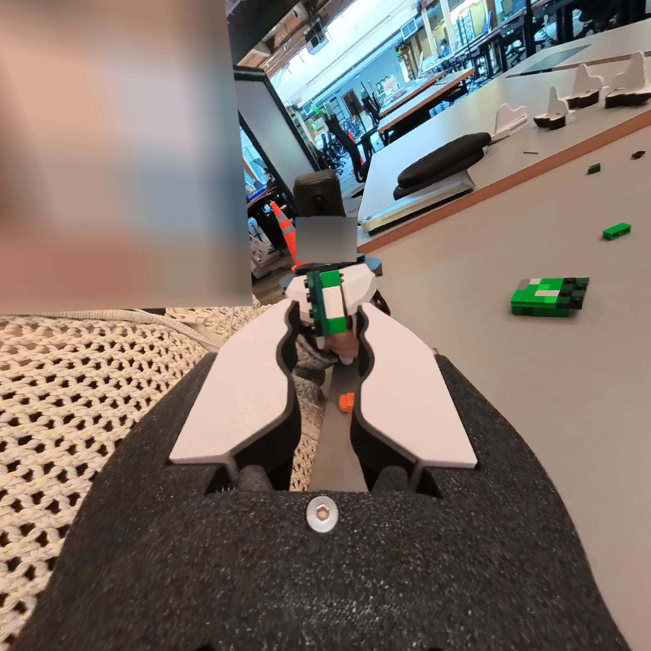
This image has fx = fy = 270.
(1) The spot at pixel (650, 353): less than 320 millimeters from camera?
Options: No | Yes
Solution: Yes
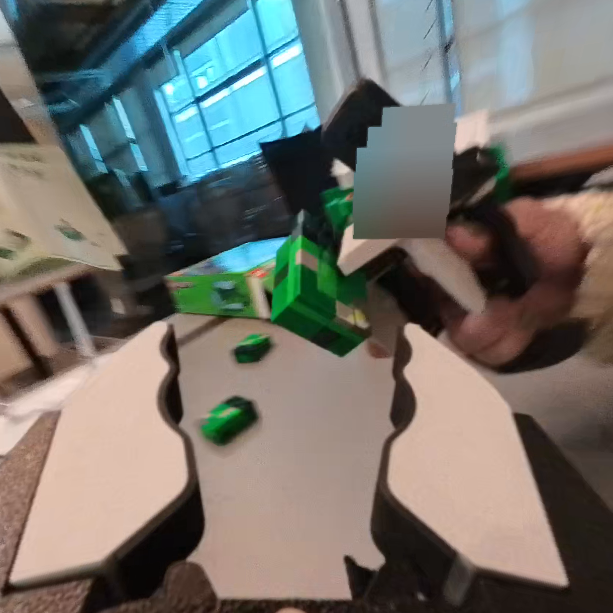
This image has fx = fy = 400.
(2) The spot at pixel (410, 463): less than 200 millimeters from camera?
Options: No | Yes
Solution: Yes
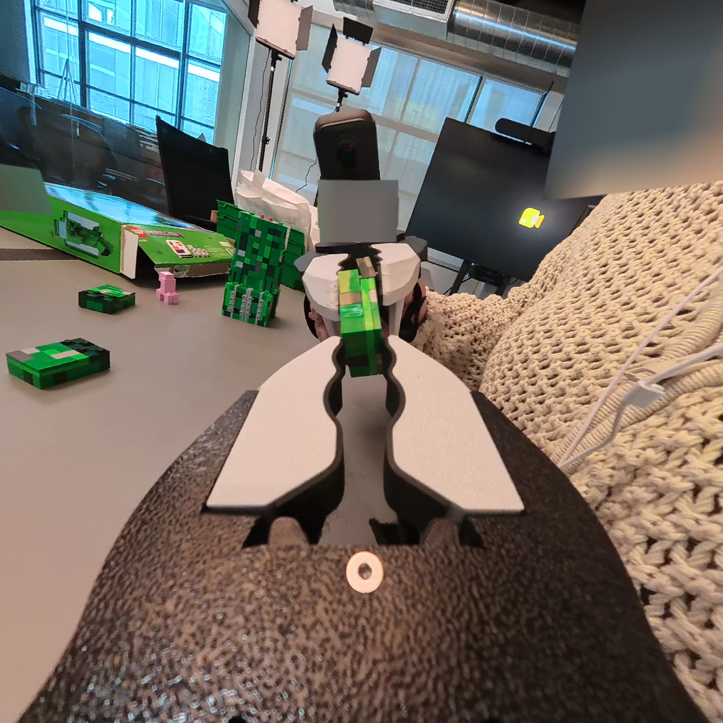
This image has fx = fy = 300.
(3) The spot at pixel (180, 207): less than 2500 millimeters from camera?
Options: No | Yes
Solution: Yes
